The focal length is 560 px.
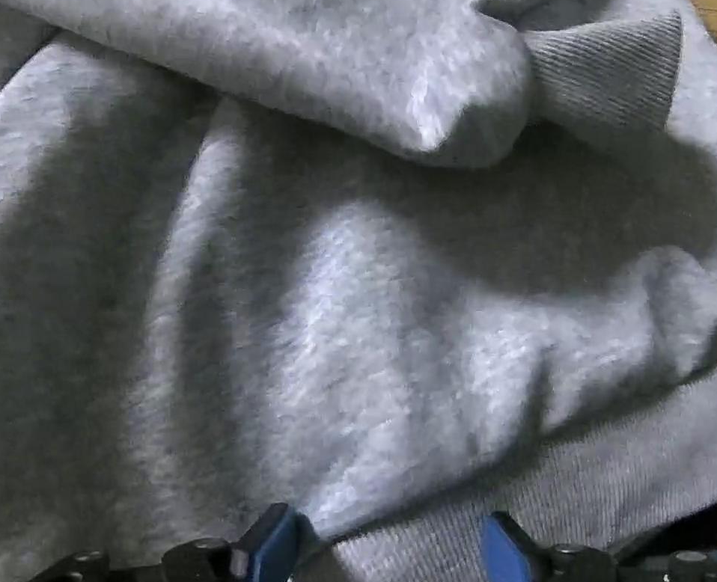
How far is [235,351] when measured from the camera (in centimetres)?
15.6

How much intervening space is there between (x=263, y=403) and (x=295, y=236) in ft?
0.17

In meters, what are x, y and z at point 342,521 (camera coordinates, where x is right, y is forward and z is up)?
(-0.005, 0.144, -0.062)

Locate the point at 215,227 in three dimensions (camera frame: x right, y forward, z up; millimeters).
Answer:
(-41, 159, 19)

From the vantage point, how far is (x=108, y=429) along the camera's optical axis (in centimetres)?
14.5

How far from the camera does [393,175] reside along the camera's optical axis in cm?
17.2

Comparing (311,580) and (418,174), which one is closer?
(311,580)

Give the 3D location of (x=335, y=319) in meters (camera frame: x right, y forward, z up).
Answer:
(-0.006, 0.159, -0.008)

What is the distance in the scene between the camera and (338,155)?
17.3 centimetres

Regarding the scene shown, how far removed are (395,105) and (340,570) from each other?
0.13 metres

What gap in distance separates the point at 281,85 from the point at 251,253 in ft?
0.16

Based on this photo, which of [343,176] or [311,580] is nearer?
[311,580]

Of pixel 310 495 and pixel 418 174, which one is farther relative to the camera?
pixel 418 174

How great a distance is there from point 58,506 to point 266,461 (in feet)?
0.20

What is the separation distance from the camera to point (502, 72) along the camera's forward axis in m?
0.15

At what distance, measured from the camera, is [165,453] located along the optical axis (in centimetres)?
14.5

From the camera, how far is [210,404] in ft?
0.49

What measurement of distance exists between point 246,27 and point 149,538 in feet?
0.48

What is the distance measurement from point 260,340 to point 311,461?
0.04 meters

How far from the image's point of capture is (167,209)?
164 millimetres

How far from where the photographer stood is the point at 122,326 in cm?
15.4
